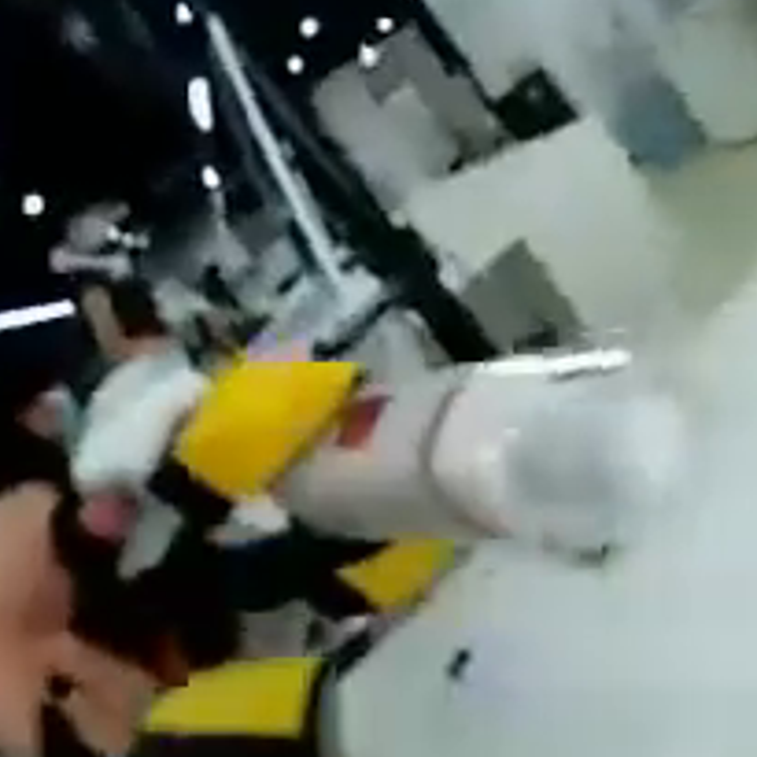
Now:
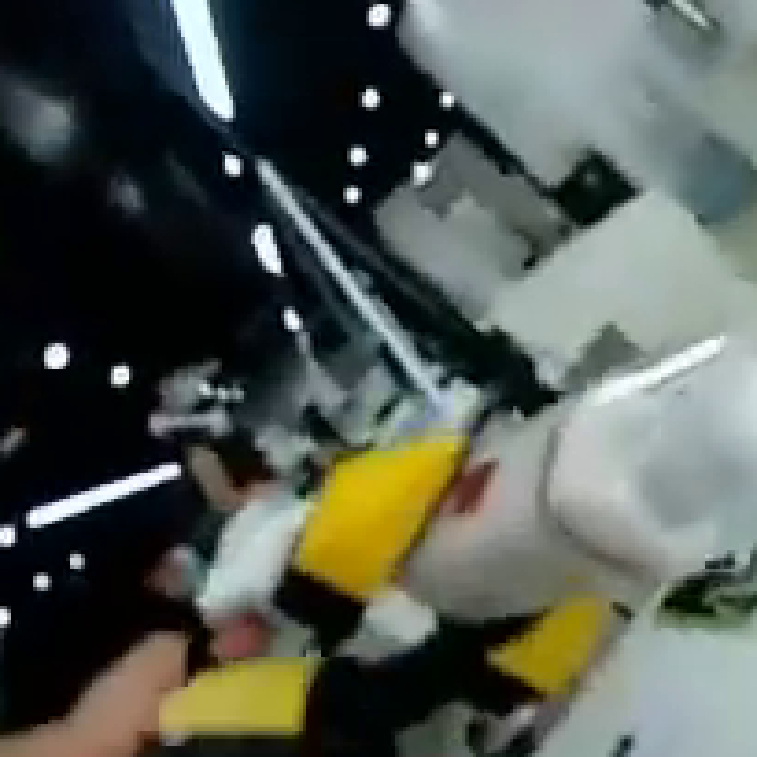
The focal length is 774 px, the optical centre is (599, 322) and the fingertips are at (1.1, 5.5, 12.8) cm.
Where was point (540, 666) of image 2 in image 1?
[385, 583]
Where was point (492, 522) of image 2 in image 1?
[373, 465]
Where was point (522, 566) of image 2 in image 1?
[393, 509]
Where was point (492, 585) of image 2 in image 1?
[360, 515]
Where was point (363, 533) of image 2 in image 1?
[246, 437]
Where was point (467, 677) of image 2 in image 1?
[315, 584]
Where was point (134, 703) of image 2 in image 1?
[1, 550]
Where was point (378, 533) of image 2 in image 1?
[260, 442]
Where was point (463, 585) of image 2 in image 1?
[332, 508]
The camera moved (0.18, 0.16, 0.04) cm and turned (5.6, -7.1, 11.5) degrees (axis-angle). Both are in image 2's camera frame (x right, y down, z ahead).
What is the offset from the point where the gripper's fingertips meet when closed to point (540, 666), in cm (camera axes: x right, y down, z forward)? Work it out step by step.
In image 1: (385, 583)
Lens distortion: too large to triangulate
Depth ≈ 17.8 cm
Right of the camera ≈ -1.5 cm
Down from the camera ≈ 8.5 cm
From the fingertips = (right, down, depth) - fingertips = (-1.5, 8.5, 17.8) - (1.1, 5.5, 12.8) = (-2.6, 3.0, 5.0) cm
If I closed now, would that point be between the fingertips? no
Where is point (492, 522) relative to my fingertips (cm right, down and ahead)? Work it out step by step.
In image 1: (373, 465)
Lens distortion: too large to triangulate
Depth ≈ 14.2 cm
Right of the camera = (x - centre x) * depth / focal length = (492 - 599) * 14.2 / 774 = -2.0 cm
Down from the camera = (y - centre y) * depth / focal length = (522 - 322) * 14.2 / 774 = 3.7 cm
From the fingertips = (right, down, depth) - fingertips = (-2.0, 3.7, 14.2) - (1.1, 5.5, 12.8) = (-3.1, -1.8, 1.4) cm
If I closed now, would that point be between the fingertips? maybe
